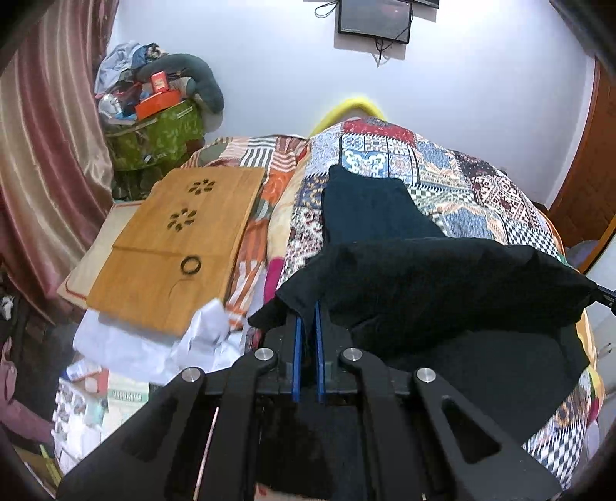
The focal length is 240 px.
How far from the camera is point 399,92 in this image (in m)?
1.124

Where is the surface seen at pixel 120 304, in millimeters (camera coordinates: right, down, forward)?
(-363, 107, 339)

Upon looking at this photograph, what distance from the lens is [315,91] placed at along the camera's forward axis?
3.871 feet

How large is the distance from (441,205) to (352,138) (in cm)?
32.3

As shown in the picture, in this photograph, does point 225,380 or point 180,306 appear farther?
point 180,306

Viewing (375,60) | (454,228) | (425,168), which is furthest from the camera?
(375,60)

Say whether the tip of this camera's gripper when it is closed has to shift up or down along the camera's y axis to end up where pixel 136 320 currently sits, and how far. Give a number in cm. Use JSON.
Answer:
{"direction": "down", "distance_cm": 9.3}

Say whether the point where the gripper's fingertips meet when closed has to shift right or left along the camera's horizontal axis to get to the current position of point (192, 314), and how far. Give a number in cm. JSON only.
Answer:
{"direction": "left", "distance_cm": 19.3}

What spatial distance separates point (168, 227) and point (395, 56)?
1418 mm

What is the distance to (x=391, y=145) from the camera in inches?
23.94

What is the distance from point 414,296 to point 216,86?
1505mm

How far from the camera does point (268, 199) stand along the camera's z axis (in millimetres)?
704

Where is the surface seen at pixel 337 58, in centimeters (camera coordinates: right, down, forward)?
(15.8, -107.4, 101.4)

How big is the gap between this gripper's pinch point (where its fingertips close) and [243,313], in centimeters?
31.0

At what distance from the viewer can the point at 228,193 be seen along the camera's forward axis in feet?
1.855

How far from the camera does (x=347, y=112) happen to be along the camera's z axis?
1.251m

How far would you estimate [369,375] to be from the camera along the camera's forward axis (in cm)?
6.4

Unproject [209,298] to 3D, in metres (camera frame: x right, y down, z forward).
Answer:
(-0.168, 0.083, 0.371)

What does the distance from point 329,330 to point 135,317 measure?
0.410 meters

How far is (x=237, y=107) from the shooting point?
1.257 m

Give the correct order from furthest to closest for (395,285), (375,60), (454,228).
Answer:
1. (375,60)
2. (454,228)
3. (395,285)

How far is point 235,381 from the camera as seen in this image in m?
0.061

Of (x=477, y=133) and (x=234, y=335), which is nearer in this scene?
(x=234, y=335)

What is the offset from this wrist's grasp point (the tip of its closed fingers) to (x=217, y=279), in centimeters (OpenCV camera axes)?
(-16.2, 2.0, 26.5)

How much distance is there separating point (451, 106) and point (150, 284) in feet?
5.682

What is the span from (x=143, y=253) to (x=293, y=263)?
336 millimetres
